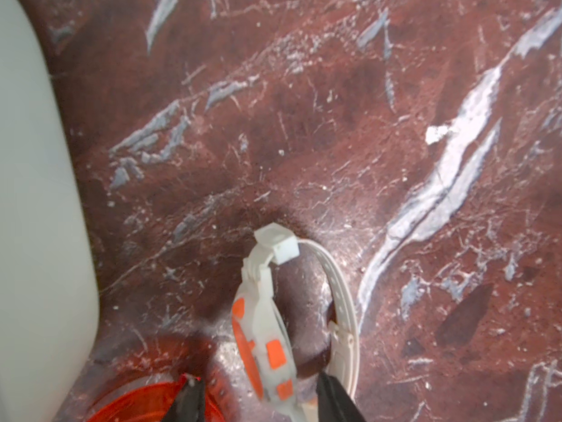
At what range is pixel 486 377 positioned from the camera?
0.133 metres

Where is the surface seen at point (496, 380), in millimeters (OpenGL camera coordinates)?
(90, -67, -133)

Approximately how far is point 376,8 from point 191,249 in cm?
9.7

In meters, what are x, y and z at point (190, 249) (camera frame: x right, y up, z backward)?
(-0.033, -0.013, -0.109)

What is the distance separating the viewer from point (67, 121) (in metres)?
0.096

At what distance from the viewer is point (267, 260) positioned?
0.091m

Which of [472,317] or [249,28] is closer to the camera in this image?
[249,28]

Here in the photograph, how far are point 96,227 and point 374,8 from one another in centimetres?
11.6

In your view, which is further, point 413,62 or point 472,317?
point 472,317

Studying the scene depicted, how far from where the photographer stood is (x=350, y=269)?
0.117 metres

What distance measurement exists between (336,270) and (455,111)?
0.216 ft

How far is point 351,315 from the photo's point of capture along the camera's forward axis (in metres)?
0.119

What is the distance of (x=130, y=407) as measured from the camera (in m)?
0.105

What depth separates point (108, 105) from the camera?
9.7 centimetres

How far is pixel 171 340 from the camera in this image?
11.4 centimetres

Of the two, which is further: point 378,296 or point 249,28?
point 378,296

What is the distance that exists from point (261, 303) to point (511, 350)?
11.3cm

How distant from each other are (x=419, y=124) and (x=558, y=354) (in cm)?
11.0

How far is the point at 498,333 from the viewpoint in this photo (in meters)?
0.129

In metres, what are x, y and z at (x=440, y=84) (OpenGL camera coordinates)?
(0.054, 0.040, -0.108)

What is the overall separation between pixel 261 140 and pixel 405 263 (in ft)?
0.228
